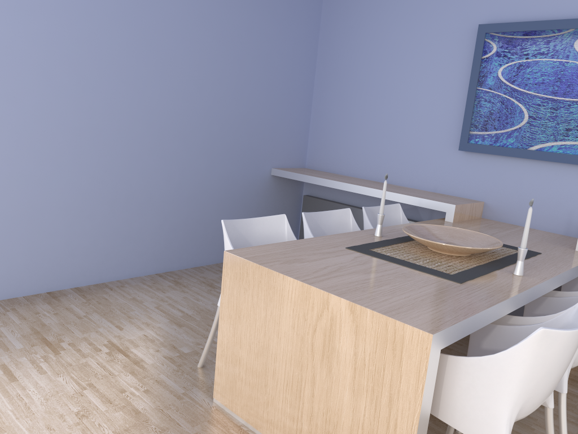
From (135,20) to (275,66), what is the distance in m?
1.35

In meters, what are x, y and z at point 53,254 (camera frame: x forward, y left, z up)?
(3.36, 1.58, -0.25)

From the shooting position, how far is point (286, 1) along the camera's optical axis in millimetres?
4349

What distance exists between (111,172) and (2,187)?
701mm

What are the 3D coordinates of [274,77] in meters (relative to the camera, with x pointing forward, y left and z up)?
(4.42, 0.13, 1.23)

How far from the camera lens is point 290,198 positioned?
4.90m

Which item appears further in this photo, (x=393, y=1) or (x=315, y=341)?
(x=393, y=1)

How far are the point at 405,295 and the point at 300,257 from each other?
526 millimetres

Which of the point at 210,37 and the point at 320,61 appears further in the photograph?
the point at 320,61

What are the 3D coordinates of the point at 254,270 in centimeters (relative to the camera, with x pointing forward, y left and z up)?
(203, 14, -22)

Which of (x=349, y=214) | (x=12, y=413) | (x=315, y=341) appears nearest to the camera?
(x=315, y=341)

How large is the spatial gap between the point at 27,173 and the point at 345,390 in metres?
2.47

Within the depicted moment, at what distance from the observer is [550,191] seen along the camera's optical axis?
11.1 ft

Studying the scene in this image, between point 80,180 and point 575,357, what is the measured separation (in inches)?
119

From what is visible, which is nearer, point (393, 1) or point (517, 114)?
point (517, 114)

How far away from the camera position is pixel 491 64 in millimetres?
3549

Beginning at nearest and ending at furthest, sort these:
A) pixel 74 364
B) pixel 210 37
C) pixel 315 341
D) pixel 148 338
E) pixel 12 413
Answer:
pixel 315 341 → pixel 12 413 → pixel 74 364 → pixel 148 338 → pixel 210 37

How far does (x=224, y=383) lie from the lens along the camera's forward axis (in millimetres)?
2231

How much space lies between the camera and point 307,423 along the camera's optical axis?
1.88 meters

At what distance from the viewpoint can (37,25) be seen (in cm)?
301

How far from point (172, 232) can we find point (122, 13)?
1627mm

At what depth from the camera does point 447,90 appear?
12.7 feet

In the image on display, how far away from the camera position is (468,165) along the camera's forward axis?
379 cm
